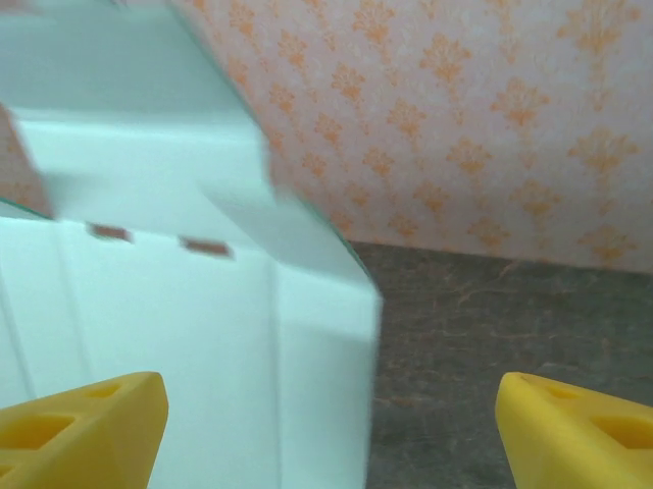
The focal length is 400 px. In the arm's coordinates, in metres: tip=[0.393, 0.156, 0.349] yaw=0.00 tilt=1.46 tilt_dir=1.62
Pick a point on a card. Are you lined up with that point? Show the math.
Card: at (184, 307)
Spot straight below the gripper: below the image
Error right in the image: about -0.066 m
Error up in the image: about 0.060 m
Image right, in the arm's axes = (cos(yaw), sin(yaw)) = (cos(0.00), sin(0.00)) = (1.000, 0.000)
Image up, in the arm's axes = (-sin(yaw), cos(yaw)) = (0.000, 1.000)
Move = error right * image right + error up * image up = -0.066 * (1.000, 0.000) + 0.060 * (0.000, 1.000) = (-0.066, 0.060) m
New position = tip + move = (0.393, 0.156) + (-0.066, 0.060) = (0.327, 0.216) m
Length of the move = sqrt((-0.066)^2 + 0.060^2) = 0.089 m
Lined up (within 0.02 m)? 0.089 >= 0.02, so no
